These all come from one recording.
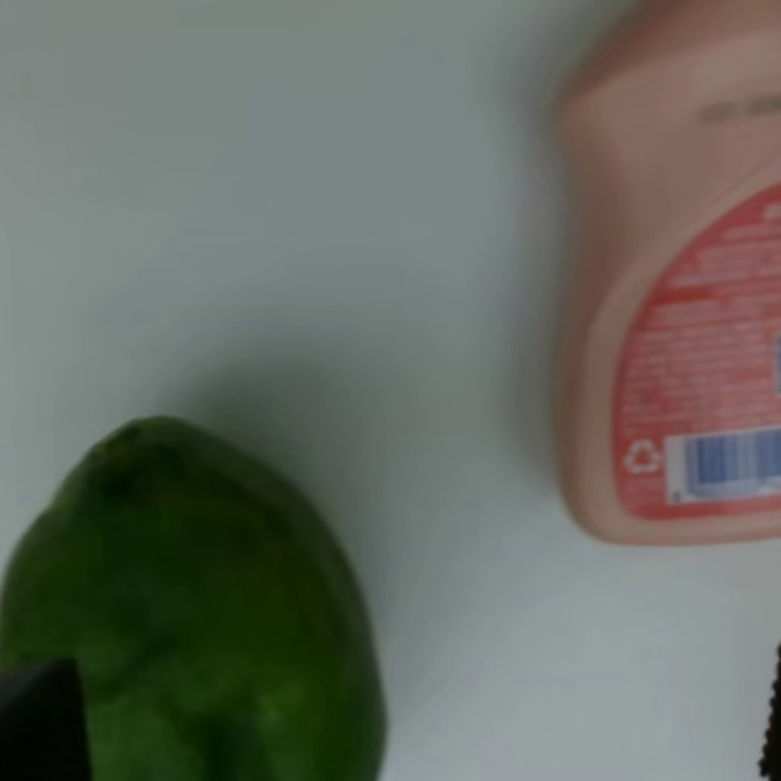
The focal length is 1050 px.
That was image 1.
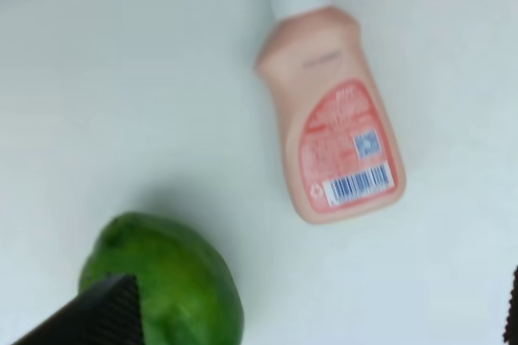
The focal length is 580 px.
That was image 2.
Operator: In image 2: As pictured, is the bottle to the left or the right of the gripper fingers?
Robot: right
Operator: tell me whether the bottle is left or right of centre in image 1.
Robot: right
